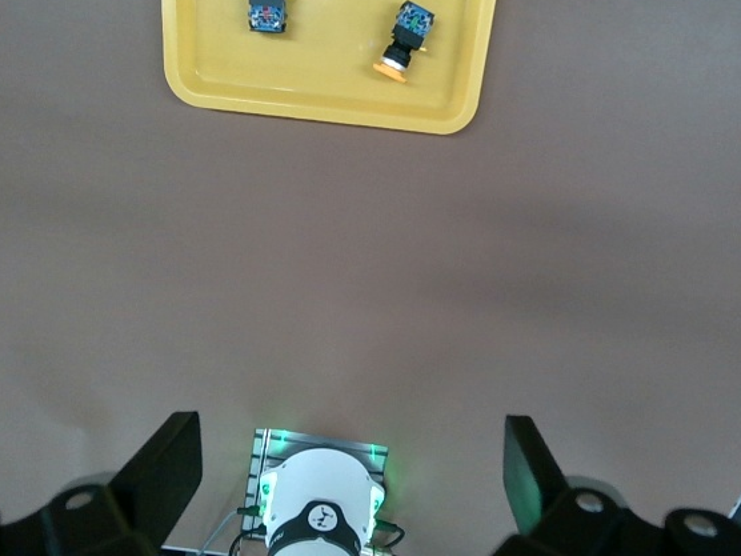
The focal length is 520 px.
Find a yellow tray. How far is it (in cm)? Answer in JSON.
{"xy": [336, 103], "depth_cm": 57.5}
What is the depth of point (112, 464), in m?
0.754
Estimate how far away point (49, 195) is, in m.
0.607
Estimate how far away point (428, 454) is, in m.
0.763
